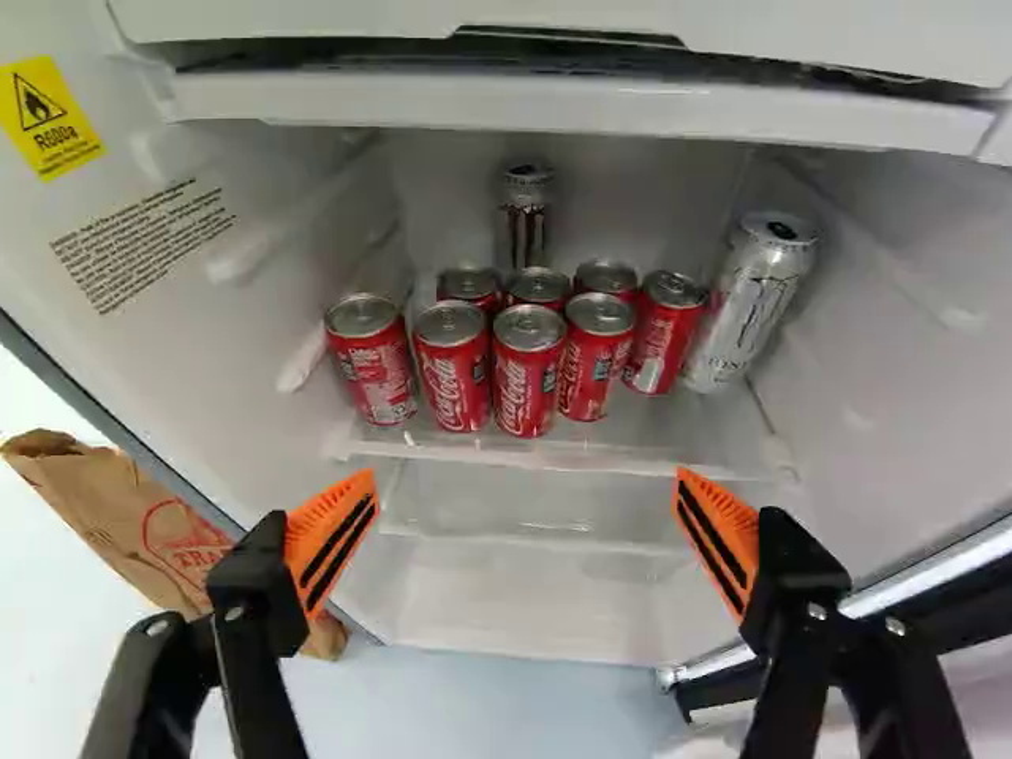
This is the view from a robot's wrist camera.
Give me the width of the tall silver can, please. In centimetres, please.
Answer: 5.9
I'd like the real length of the tall silver can, please. In centimetres, please.
Answer: 15.3
Tell me how far into the scene the tall silver can sits, measured from the camera. In centimetres, please.
Answer: 29.3
